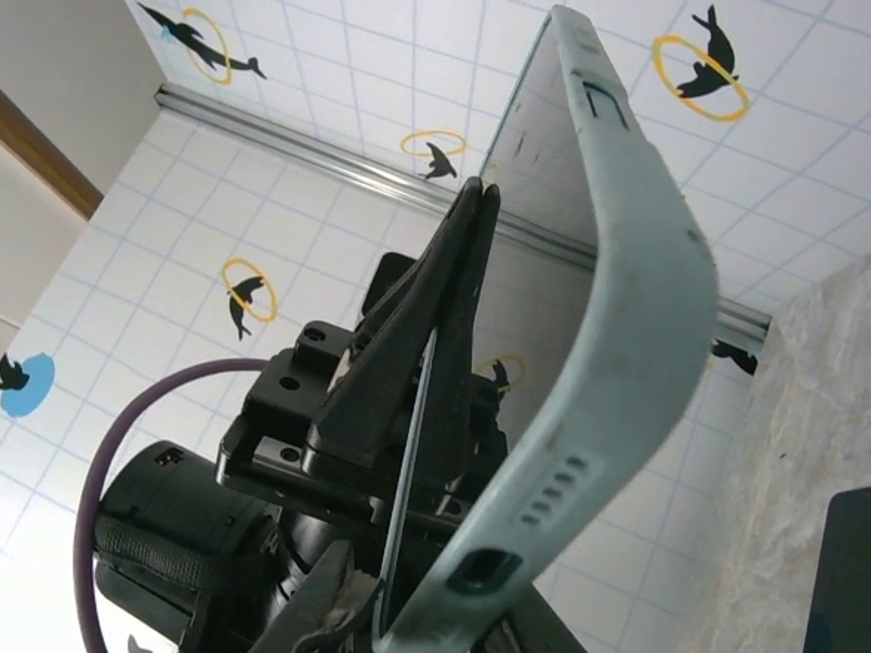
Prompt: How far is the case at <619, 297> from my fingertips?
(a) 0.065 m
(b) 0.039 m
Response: (a) 0.065 m

